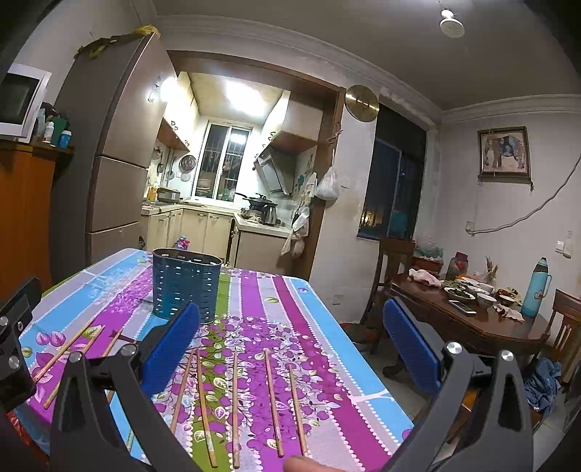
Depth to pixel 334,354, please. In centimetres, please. 42.9
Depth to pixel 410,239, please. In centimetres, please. 221.4
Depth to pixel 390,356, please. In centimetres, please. 152.4
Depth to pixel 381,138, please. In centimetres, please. 185.1
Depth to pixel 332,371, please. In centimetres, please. 37.2
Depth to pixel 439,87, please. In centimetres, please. 144.6
